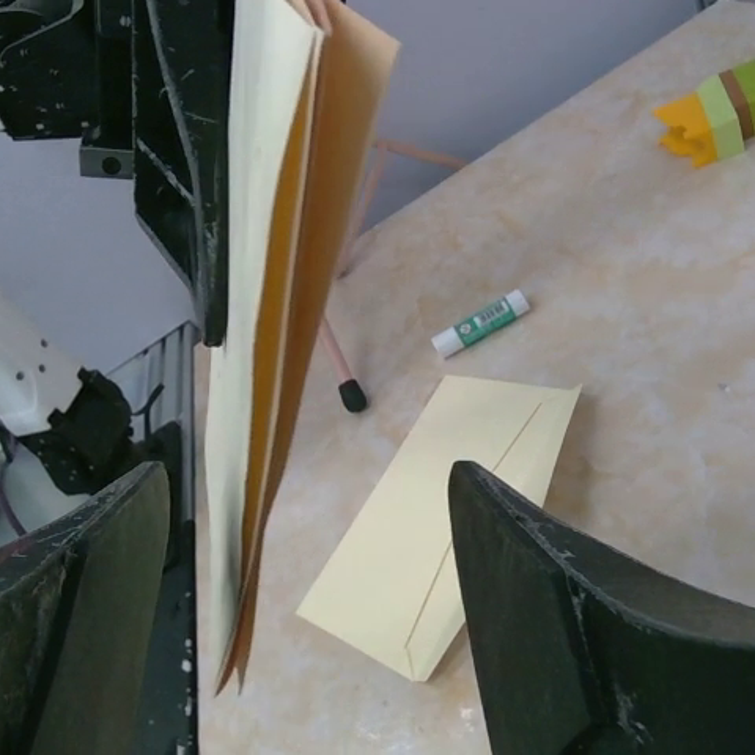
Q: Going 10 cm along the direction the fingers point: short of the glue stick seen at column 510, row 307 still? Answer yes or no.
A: yes
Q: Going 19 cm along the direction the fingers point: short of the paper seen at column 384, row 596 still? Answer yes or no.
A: no
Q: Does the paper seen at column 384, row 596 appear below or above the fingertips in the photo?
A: below
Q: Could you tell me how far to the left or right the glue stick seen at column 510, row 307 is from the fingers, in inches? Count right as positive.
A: 5.9
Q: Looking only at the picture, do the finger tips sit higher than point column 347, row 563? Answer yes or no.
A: yes
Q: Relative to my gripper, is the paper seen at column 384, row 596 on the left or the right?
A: right
